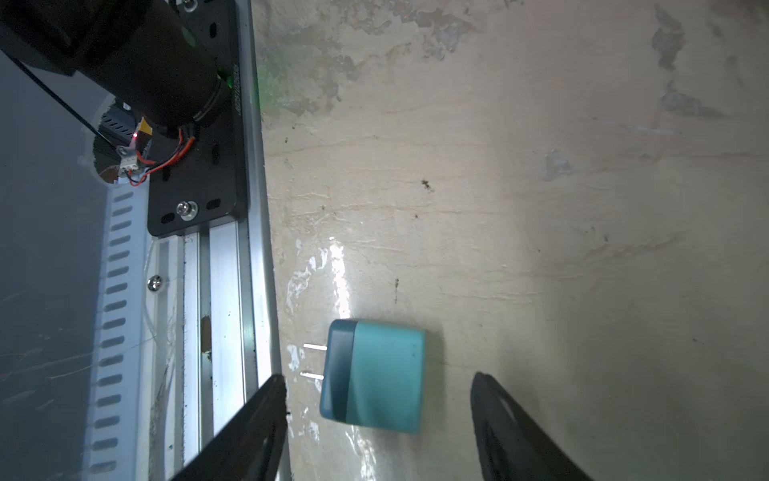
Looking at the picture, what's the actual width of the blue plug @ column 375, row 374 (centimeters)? Approx. 4.5 cm.
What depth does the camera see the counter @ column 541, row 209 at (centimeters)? Approx. 14.6 cm.
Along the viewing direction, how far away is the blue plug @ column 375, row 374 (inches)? Approx. 4.7 in.
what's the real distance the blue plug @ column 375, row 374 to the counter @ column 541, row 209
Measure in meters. Approx. 0.118 m.
